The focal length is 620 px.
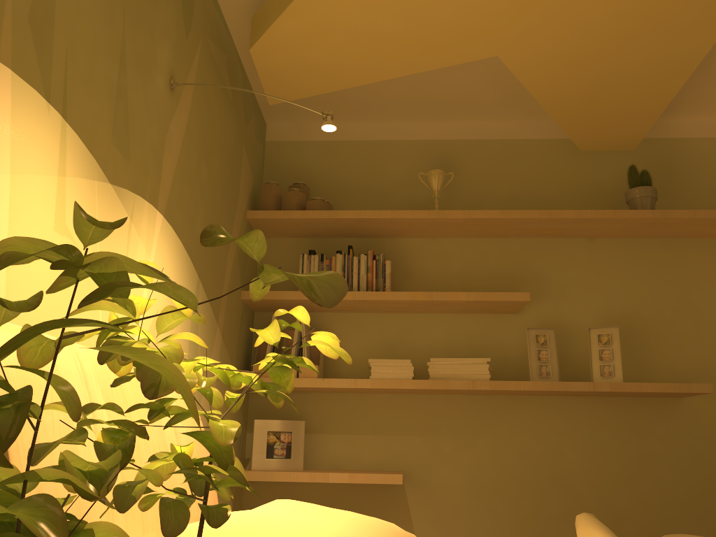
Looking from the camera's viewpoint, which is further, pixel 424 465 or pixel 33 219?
pixel 424 465

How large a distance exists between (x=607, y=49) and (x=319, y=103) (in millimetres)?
1446

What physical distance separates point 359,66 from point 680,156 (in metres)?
1.89

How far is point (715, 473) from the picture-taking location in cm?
286

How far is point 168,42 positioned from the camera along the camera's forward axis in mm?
1947

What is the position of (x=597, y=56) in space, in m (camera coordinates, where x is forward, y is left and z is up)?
(2.39, -0.92, 0.82)

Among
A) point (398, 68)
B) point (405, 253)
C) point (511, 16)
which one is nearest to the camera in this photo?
point (511, 16)

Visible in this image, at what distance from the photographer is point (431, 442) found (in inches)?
116

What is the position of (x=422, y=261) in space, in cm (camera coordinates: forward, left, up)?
(320, -33, 4)

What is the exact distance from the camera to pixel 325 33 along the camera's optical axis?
2283 millimetres

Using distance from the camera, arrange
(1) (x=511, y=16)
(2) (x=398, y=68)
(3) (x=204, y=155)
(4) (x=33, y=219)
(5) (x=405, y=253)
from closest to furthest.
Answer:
(4) (x=33, y=219)
(1) (x=511, y=16)
(3) (x=204, y=155)
(2) (x=398, y=68)
(5) (x=405, y=253)

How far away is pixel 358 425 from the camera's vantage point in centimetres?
300

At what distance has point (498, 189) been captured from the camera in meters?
3.29

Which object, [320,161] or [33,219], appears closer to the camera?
[33,219]

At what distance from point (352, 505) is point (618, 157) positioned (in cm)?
225

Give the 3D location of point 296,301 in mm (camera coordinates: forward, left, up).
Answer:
(2904, 290, -152)

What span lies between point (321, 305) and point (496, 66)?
280 cm

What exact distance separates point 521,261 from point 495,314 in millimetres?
309

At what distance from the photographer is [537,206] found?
128 inches

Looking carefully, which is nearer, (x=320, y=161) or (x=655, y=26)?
(x=655, y=26)

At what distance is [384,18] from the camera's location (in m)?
2.20

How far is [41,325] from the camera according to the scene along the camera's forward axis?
348 mm

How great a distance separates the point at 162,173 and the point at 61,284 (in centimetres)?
159
